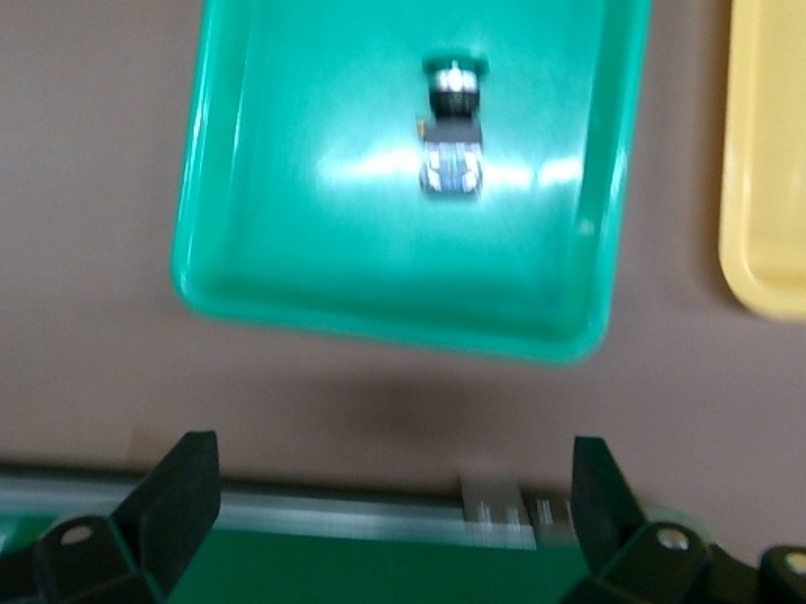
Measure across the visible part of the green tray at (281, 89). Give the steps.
Actual span ≈ 25.1 cm
Edges: (198, 56), (633, 112)
Apparent span = √((633 - 198)² + (112 - 56)²) = 439 px
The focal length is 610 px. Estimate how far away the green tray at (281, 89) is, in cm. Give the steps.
Depth = focal length · actual span / apparent span = 610 · 25.1 / 439 = 34.9 cm
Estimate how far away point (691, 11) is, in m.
0.365
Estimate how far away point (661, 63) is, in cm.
36.6
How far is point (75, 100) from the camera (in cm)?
36.9
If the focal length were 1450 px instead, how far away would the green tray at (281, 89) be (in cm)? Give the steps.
Depth = focal length · actual span / apparent span = 1450 · 25.1 / 439 = 82.9 cm
